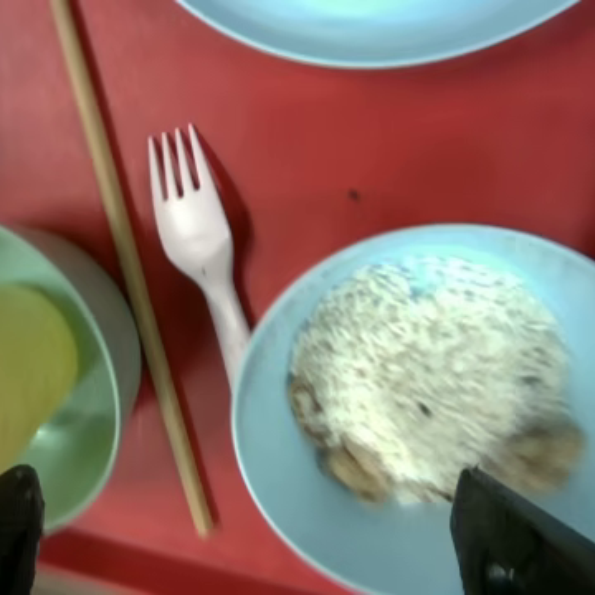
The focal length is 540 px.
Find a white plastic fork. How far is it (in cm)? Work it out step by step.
Location: (190, 215)
Opposite edges: (177, 267), (231, 248)
Size in pixels = sqrt((231 - 177)**2 + (267 - 248)**2) = 57 px
Real size ~ 2.1 cm
Distance = focal length * real size / size in pixels = 540 * 2.1 / 57 = 19.9 cm
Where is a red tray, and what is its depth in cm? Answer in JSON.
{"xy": [584, 134], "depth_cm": 16.5}
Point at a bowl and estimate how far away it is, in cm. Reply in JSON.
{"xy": [377, 546], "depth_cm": 19.2}
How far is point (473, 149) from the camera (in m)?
0.173
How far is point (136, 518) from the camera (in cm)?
24.0
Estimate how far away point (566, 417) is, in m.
0.180
